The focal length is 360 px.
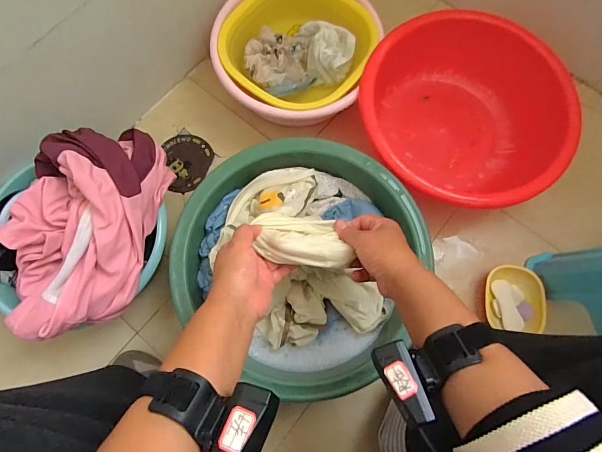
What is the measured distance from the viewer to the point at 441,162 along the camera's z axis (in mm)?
732

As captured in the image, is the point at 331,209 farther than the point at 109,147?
Yes

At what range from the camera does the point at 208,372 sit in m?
0.291

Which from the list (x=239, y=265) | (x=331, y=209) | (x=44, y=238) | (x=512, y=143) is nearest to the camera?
(x=239, y=265)

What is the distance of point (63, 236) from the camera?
1.564 feet

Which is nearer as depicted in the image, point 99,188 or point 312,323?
point 99,188

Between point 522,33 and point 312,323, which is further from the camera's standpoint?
point 522,33

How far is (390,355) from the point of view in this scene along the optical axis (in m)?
0.338

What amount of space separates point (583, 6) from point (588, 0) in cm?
1.2

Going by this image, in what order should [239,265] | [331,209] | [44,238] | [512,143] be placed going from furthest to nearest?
[512,143] → [331,209] → [44,238] → [239,265]

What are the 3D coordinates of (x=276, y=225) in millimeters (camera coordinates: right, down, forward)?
(-31, -1, 431)

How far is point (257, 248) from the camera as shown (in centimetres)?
42.2

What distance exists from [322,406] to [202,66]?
719 millimetres

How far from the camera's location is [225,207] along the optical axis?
0.577m

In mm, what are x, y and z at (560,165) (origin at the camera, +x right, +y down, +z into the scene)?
(427, -101, 608)

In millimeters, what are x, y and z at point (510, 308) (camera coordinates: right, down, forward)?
(364, 143, 647)

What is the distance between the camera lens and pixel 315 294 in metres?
0.560

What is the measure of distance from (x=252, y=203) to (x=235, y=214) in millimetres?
32

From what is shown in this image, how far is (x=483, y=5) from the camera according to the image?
2.747 feet

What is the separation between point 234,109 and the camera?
74.4 cm

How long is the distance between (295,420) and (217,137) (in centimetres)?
54.3

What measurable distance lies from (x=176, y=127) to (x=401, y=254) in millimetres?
558

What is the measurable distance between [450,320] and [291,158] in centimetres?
39.3
